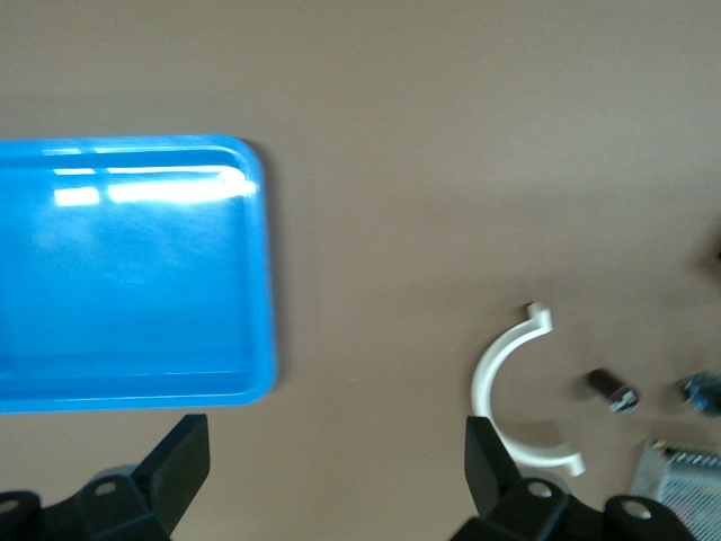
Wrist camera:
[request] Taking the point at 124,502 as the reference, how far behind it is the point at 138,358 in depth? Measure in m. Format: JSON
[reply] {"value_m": 0.357}
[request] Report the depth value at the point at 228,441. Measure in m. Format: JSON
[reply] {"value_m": 0.476}
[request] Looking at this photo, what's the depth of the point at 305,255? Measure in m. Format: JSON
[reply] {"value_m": 0.443}
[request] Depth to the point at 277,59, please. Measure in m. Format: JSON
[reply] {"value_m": 0.408}
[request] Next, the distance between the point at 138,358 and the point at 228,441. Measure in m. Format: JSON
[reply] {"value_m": 0.131}
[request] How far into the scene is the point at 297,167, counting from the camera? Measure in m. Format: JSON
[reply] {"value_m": 0.427}
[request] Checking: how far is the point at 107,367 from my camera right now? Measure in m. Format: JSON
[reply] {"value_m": 0.456}
